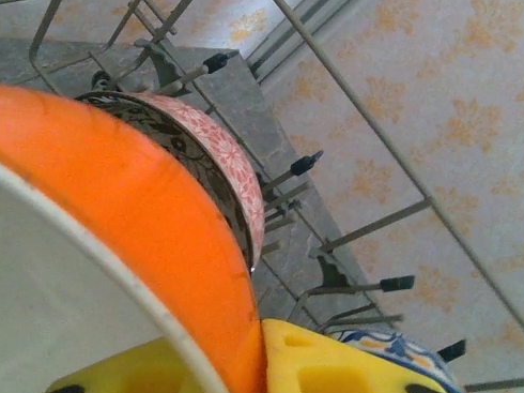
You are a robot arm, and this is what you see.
Question: Going by the image alone, is the orange bowl @ (141, 197) on the right or the left of the pink-patterned bowl @ (228, 165)?
Answer: Left.

Question: The pink-patterned bowl @ (228, 165) is fixed in place. Closer to the camera or farther from it: which way does the orange bowl @ (141, 197) have to go to reach it?
Answer: Farther.

